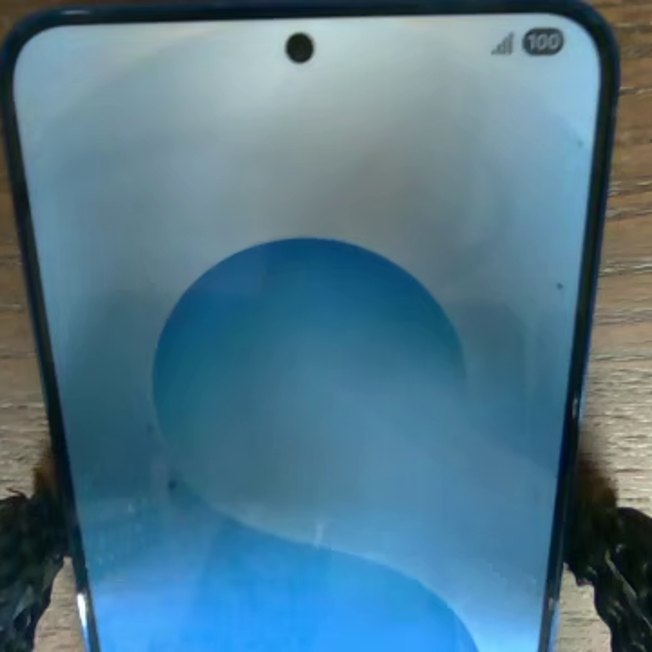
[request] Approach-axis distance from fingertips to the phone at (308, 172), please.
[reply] 7 mm
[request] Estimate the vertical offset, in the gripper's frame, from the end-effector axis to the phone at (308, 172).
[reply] 56 mm up
